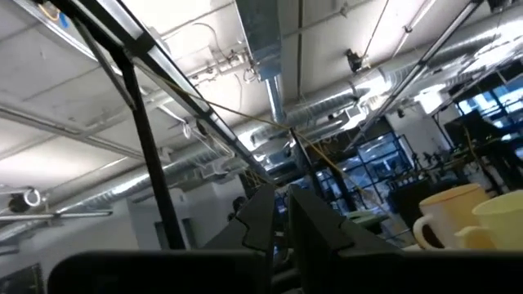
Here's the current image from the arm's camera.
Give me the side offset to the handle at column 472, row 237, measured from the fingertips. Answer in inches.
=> It comes to 9.2 inches to the right.
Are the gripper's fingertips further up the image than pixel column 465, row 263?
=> Yes.
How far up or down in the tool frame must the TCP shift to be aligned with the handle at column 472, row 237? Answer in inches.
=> The gripper should go 5.6 inches down.
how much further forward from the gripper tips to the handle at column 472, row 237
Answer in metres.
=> About 0.147 metres.
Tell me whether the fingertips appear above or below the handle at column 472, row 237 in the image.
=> In the image, the fingertips are above the handle at column 472, row 237.
